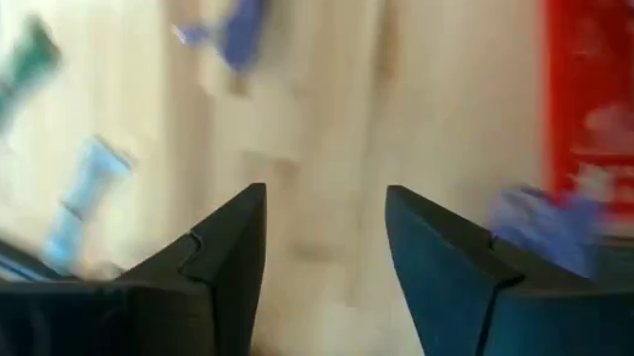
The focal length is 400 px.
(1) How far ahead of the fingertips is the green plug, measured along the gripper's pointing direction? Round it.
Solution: approx. 30 cm
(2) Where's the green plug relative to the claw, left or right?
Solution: left
